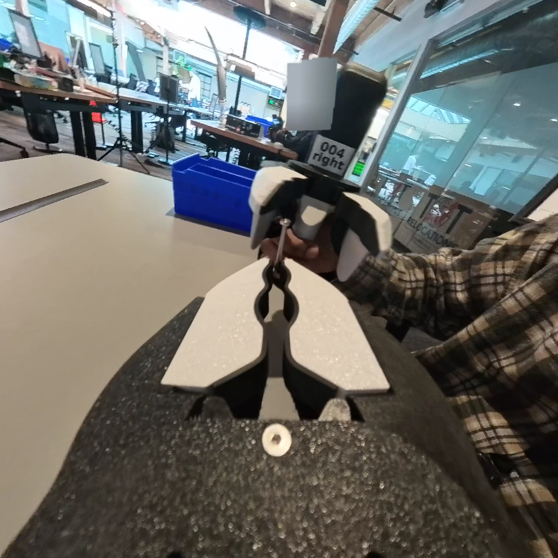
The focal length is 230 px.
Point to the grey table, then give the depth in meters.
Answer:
[90,256], 0.331 meters

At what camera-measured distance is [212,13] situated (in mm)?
4962

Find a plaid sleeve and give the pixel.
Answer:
(468, 317)

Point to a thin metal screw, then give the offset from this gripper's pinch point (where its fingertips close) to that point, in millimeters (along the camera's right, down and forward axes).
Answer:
[281, 244], offset (2, -11, 0)

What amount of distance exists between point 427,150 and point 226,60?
2.390m

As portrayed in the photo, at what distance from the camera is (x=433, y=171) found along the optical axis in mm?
2635

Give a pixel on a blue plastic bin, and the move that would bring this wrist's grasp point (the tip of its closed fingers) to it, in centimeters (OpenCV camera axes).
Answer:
[211,196], offset (-14.4, -16.7, 35.8)

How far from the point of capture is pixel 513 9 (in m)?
2.071

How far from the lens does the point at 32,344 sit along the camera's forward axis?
21.3 cm

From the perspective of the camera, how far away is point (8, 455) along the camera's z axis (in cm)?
15.2

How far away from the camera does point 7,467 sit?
5.81 inches

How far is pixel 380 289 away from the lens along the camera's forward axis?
0.359 metres

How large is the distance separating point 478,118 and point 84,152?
4058mm

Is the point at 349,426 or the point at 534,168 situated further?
the point at 534,168

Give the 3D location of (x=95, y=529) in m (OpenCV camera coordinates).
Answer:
(-0.030, 0.041, 0.038)

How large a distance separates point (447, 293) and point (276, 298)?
0.281 meters

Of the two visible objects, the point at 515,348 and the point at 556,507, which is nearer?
the point at 556,507

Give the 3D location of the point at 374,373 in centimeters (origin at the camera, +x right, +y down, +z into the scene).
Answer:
(2.8, 2.7, 6.8)

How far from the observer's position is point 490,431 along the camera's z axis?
274 mm

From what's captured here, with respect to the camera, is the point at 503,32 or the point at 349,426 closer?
the point at 349,426

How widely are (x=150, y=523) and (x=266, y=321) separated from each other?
285 millimetres
